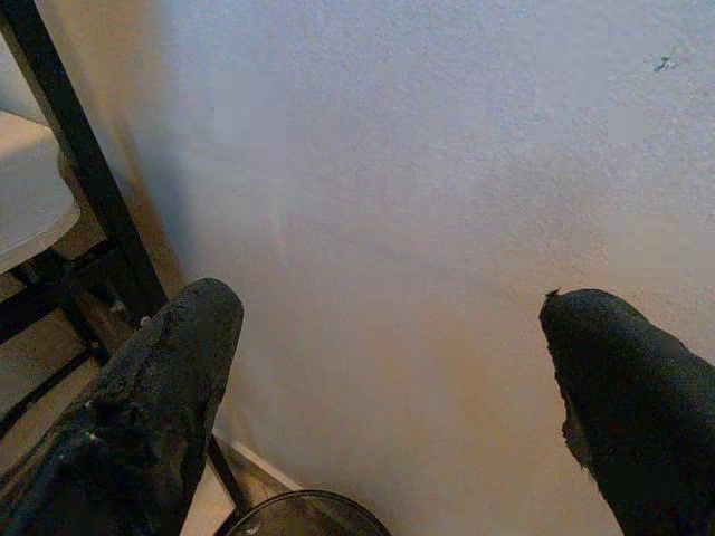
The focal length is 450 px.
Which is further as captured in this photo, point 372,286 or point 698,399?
point 372,286

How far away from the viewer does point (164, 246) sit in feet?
1.597

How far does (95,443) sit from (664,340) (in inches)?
3.38

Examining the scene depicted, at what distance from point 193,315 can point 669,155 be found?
0.190 m

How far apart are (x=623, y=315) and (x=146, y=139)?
38.4cm

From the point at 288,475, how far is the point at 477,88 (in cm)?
71.9

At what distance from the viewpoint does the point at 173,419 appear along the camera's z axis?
0.210 feet

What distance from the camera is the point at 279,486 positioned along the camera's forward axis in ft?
2.592

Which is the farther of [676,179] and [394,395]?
[394,395]

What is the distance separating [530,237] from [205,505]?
0.798 metres

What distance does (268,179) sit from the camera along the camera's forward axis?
12.76 inches

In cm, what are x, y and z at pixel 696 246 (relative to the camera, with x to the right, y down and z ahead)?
(14.6, -0.8, 19.4)

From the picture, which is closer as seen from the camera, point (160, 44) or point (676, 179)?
point (676, 179)

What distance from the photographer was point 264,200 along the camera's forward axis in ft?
1.121

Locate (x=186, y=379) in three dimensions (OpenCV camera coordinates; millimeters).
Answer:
(-25, 17, 69)

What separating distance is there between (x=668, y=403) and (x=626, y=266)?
0.570 feet

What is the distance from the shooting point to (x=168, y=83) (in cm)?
32.0

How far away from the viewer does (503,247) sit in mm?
247

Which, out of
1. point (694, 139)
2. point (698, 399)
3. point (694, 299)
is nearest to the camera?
point (698, 399)

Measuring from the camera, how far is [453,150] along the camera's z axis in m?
0.230

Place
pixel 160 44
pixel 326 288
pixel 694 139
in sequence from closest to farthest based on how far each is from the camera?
pixel 694 139 < pixel 160 44 < pixel 326 288

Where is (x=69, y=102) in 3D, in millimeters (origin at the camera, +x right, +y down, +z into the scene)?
(-211, -121, 340)

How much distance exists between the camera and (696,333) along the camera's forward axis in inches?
8.52
